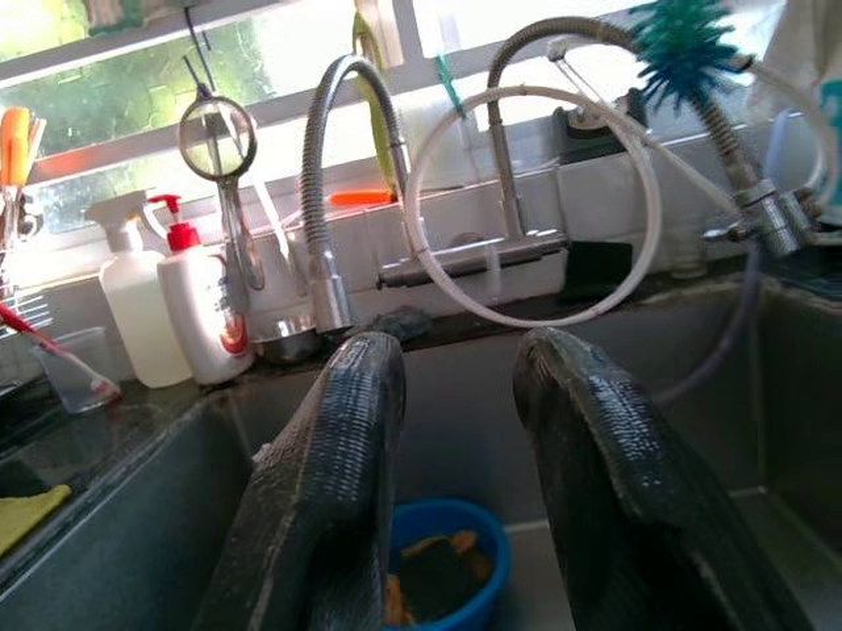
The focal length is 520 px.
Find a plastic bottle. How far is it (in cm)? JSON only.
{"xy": [212, 334], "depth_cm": 51.0}
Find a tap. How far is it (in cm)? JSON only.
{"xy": [329, 292], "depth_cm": 33.1}
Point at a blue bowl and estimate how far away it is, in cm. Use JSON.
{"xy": [428, 518], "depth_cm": 53.1}
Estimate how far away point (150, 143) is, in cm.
54.7
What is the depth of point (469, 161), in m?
0.55
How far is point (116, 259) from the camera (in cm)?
53.7
